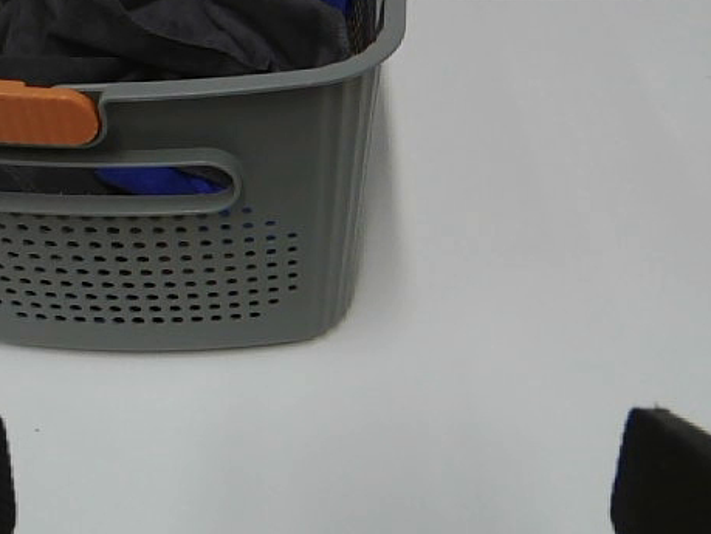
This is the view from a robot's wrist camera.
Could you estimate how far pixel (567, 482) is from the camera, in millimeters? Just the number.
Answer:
395
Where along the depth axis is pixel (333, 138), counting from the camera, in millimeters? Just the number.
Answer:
322
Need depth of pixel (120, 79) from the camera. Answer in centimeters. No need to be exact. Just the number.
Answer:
46
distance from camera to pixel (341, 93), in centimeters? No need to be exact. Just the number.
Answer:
30
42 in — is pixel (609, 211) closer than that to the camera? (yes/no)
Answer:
Yes
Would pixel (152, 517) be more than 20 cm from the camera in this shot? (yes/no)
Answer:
Yes
